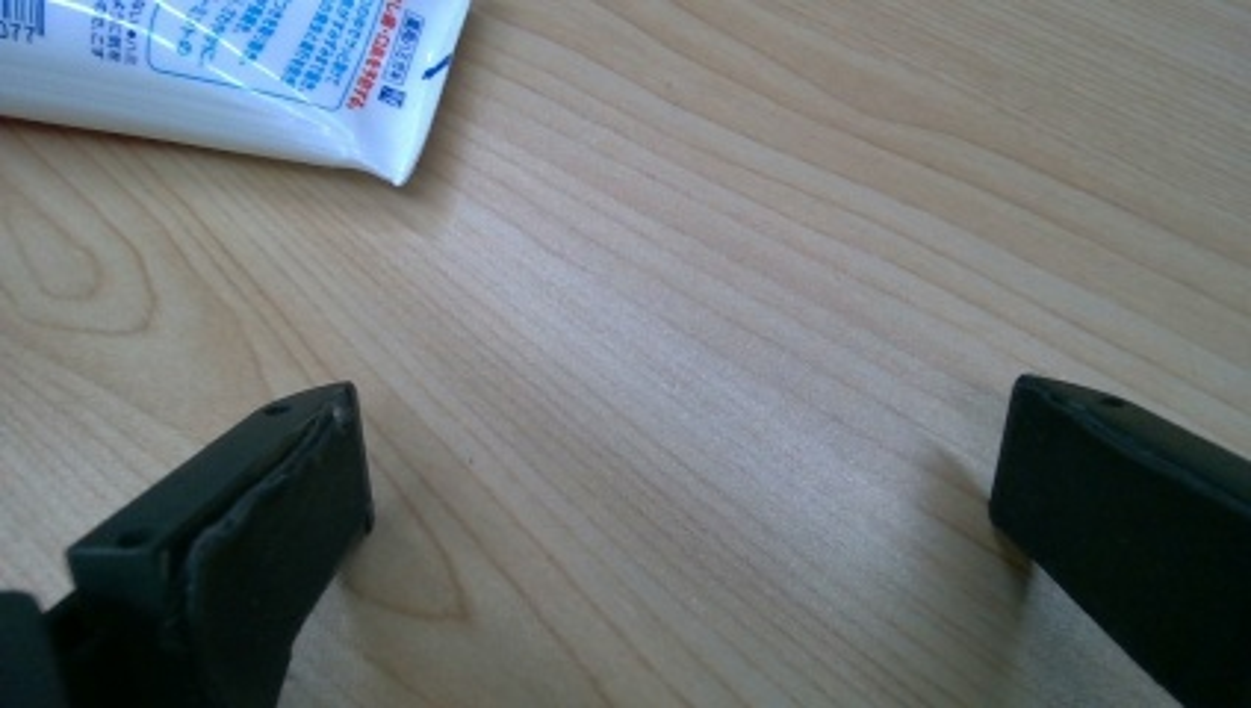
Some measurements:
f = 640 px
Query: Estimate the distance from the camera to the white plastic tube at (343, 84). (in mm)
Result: 123
